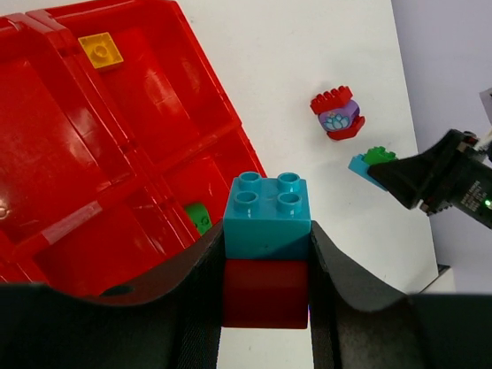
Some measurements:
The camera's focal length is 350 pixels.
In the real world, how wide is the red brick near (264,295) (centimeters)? Approx. 2.9 cm
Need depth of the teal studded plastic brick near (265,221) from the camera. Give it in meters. Approx. 0.121 m
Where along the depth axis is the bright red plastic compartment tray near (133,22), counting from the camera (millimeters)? Approx. 374 mm
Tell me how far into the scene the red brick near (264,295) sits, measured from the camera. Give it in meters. Approx. 0.119 m
